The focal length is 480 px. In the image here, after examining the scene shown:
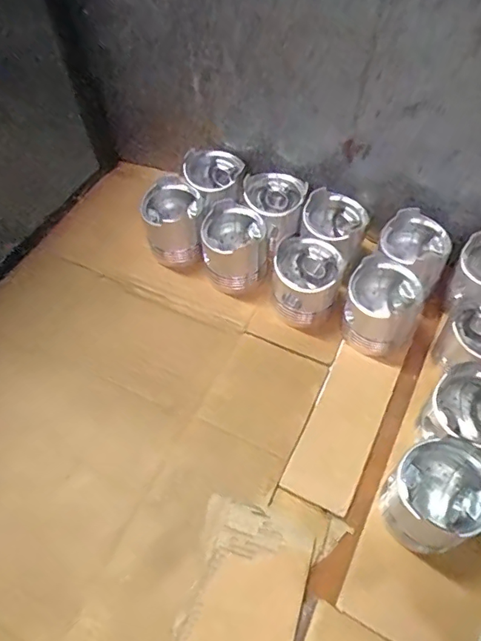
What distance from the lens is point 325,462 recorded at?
531 mm

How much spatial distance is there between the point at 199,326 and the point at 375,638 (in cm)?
38.4

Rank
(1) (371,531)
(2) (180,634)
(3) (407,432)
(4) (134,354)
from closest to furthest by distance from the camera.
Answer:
(2) (180,634) → (1) (371,531) → (3) (407,432) → (4) (134,354)

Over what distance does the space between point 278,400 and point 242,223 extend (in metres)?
0.248

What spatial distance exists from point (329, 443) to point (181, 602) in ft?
0.722

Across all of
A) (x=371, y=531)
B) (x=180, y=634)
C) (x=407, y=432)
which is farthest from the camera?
(x=407, y=432)

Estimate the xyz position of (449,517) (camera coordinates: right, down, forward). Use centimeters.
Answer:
(20.0, 18.9, 46.5)

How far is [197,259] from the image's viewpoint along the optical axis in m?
0.693

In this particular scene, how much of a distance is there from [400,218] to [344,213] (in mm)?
73

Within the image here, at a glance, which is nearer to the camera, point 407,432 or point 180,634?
point 180,634

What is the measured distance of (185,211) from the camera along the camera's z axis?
0.691 metres

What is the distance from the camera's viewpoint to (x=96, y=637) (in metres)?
0.434

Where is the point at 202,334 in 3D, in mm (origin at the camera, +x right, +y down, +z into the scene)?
(-49, 18, 627)

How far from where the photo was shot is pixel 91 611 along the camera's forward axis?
44.5 cm

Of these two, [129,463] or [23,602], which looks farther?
[129,463]

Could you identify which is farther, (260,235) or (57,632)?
(260,235)

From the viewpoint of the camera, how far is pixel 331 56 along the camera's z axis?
21.32 inches

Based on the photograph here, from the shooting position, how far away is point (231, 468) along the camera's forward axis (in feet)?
1.717

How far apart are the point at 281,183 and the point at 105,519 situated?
47.9 centimetres

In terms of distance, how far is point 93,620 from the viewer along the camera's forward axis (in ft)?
1.446

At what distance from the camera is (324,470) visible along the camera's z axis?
526 mm

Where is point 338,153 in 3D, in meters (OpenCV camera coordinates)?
(0.129, -0.220, 0.636)

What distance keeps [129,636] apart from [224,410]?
0.782ft
